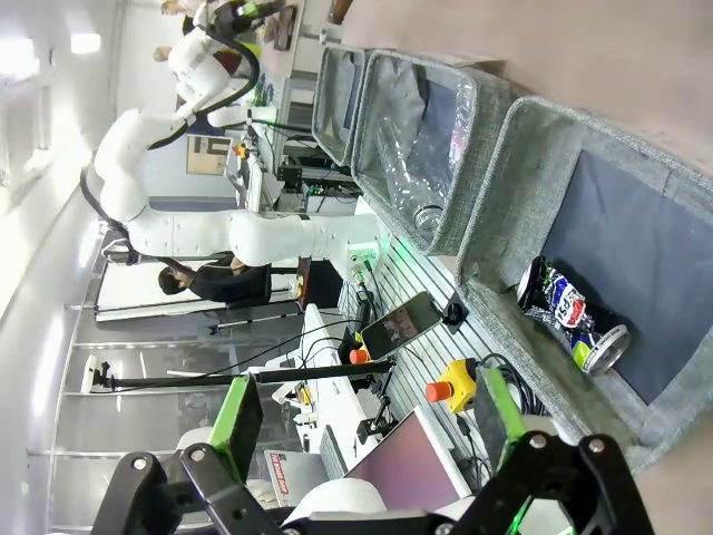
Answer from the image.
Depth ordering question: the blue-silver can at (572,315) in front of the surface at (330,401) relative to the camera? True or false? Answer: true
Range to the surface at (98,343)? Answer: about 3182 millimetres
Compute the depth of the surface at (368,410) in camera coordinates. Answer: about 1034 millimetres
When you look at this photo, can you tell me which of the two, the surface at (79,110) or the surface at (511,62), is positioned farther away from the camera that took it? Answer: the surface at (79,110)
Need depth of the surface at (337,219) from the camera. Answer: about 1073 millimetres
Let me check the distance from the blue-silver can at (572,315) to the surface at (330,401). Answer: about 934 millimetres
